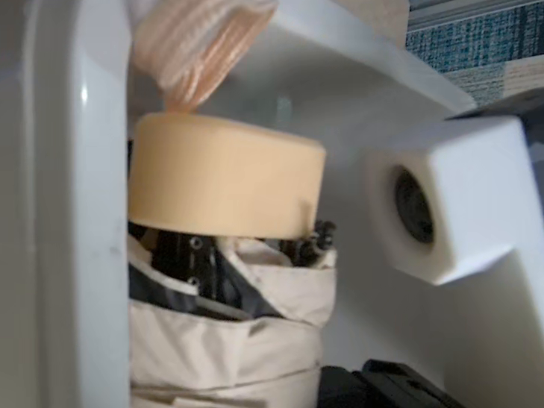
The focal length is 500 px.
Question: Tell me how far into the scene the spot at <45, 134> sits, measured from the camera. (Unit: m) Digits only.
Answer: 0.067

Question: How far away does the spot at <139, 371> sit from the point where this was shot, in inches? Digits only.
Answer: 4.5

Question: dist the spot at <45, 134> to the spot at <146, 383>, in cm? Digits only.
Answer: 7.0

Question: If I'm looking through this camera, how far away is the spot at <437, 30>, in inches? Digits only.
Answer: 32.0

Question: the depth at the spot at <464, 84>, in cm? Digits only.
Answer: 77.9

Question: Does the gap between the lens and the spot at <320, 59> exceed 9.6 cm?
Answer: Yes.

